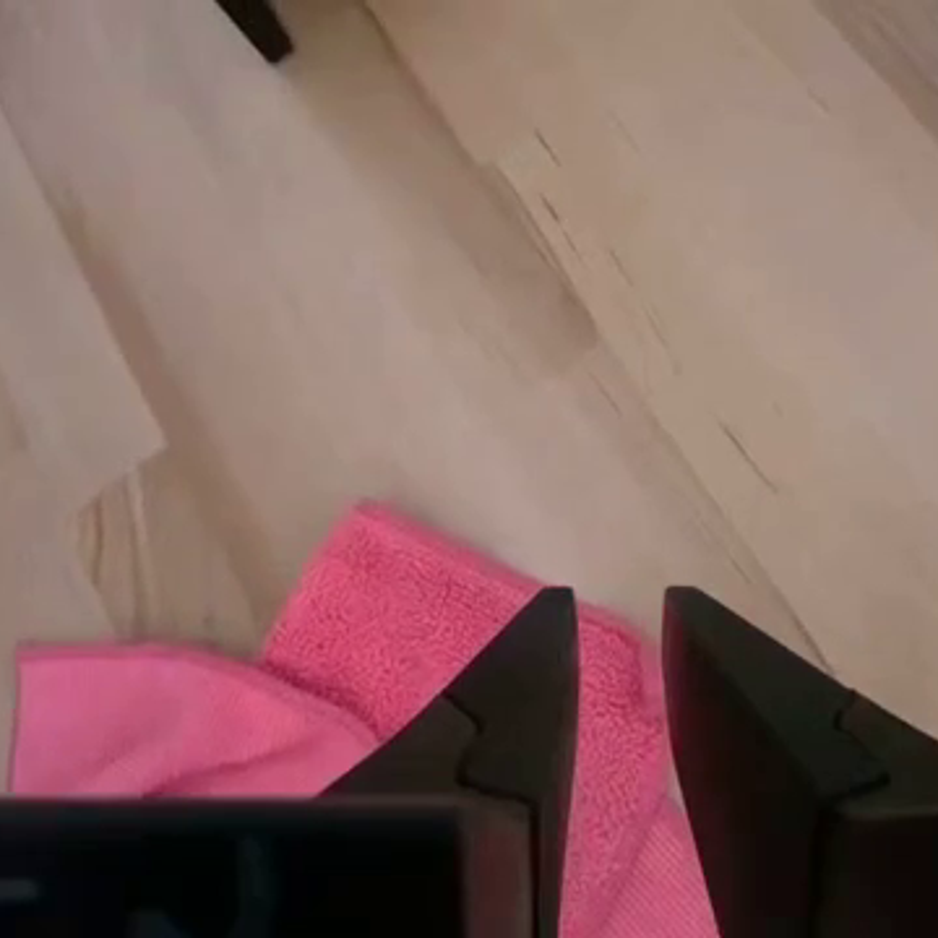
how far is the hand from the knitted pink cloth located at 363,681 at the finger tips
In m, please. The fingertips are 0.153 metres from the knitted pink cloth located at 363,681.
